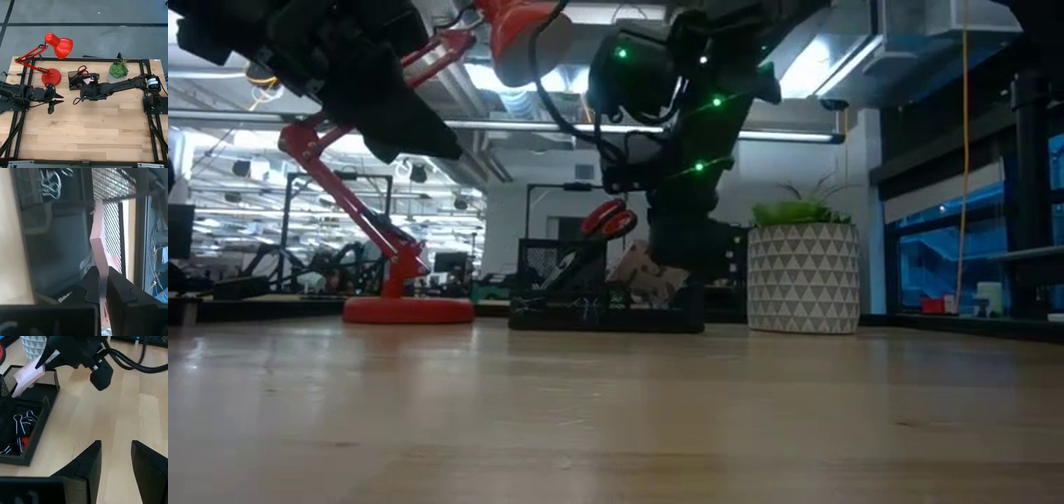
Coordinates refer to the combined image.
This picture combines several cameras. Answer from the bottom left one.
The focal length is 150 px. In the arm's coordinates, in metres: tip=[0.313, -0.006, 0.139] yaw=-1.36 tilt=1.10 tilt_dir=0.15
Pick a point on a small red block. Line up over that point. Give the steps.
Small red block: pixel (24, 443)
Spot straight below the gripper: (94, 503)
Gap right in the picture ≈ -0.120 m
Gap up in the picture ≈ 0.084 m
Picture right, in the arm's axes = (cos(yaw), sin(yaw)) = (cos(-1.36), sin(-1.36)) = (0.209, -0.978)
Picture up, in the arm's axes = (-sin(yaw), cos(yaw)) = (0.978, 0.209)
Move = gap right * picture right + gap up * picture up = -0.120 * (0.209, -0.978) + 0.084 * (0.978, 0.209) = (0.057, 0.135) m
Goal = tip + move = (0.313, -0.006) + (0.057, 0.135) = (0.370, 0.129) m
Distance to move = sqrt(0.057^2 + 0.135^2) = 0.147 m
Already lined up (within 0.02 m)? 0.147 >= 0.02, so no
